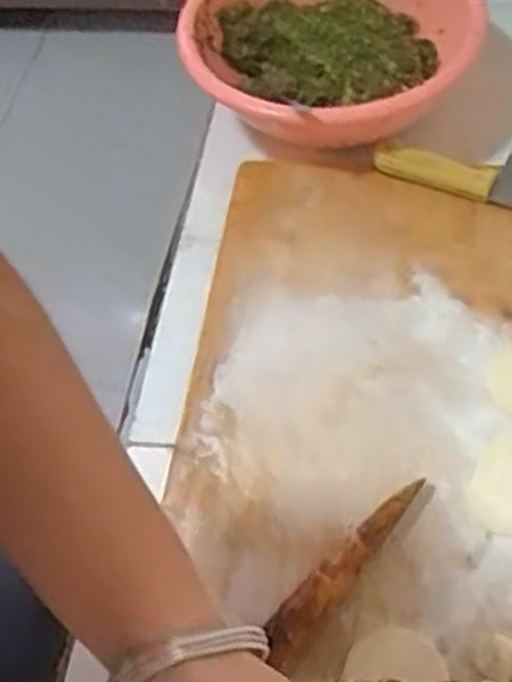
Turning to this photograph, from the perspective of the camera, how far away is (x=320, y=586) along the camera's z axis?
23.37 inches

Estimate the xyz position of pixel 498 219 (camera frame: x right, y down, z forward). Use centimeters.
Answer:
(21.7, -10.9, 79.4)

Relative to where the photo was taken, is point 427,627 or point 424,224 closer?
point 427,627

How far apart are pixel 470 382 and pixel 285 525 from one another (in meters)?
0.18

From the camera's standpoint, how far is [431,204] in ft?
2.67

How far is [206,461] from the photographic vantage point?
69.1 centimetres

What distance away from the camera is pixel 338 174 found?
0.85 metres

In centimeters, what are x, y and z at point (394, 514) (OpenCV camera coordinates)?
(9.6, 11.8, 62.5)

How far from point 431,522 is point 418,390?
4.23 inches

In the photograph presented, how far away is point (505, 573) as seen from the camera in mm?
607

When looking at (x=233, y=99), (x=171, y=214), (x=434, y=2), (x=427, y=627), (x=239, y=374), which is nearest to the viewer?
(x=427, y=627)

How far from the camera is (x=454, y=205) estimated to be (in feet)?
2.64

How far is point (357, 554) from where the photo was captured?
61.0 cm

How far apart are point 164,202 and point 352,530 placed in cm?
175.1

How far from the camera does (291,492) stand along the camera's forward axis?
66.2cm

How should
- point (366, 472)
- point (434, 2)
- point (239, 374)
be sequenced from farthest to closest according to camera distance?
point (434, 2) → point (239, 374) → point (366, 472)

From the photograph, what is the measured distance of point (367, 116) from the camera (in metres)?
0.81

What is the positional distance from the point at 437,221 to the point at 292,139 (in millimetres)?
179

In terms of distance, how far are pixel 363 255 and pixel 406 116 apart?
14.1cm

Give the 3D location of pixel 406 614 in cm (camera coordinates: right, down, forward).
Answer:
(9.9, 17.8, 59.8)

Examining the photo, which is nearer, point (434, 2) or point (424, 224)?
point (424, 224)

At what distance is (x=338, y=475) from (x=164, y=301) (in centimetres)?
26.2
